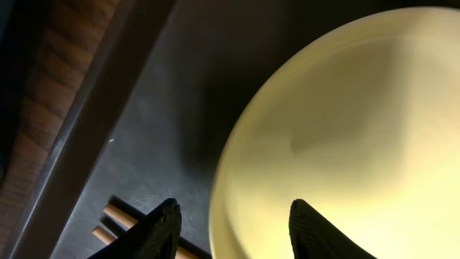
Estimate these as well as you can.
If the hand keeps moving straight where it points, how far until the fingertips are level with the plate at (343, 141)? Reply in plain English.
For the fingertips to be even with the plate, the arm must advance 41 millimetres.

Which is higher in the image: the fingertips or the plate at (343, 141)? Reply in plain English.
In the image, the plate at (343, 141) appears higher than the fingertips.

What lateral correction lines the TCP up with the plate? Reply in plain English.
The lateral move that lines the hand up with the plate is 62 millimetres to the right.

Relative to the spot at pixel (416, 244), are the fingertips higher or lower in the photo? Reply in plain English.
In the photo, the fingertips appear higher than the spot at pixel (416, 244).

